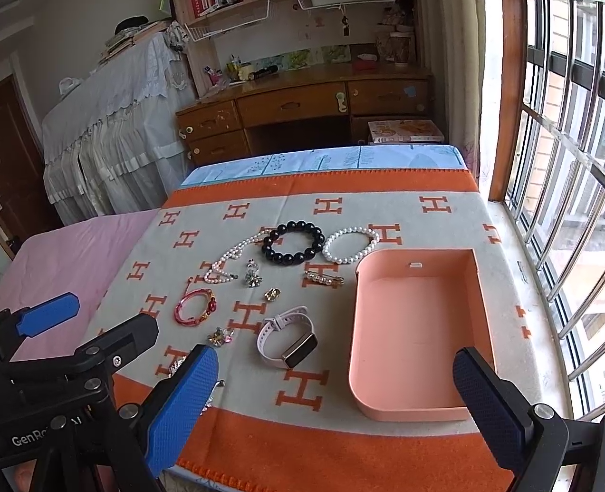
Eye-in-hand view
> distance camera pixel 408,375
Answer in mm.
about 254 millimeters
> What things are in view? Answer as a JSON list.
["pink tray", "black bead bracelet", "white bead bracelet", "white bead necklace", "smart band", "red bracelet", "small jewelry pieces", "patterned tablecloth", "wooden desk", "window bars", "curtain", "gripper"]
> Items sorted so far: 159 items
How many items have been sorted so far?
159 items
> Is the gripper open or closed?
Wide open
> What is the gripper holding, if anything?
Nothing
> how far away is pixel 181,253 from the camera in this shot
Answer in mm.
about 480 millimeters
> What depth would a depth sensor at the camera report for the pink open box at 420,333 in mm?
about 283 millimeters
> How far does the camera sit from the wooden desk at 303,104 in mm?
about 1146 millimeters
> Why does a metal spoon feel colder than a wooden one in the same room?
Metal conducts heat away from your hand faster than wood does.
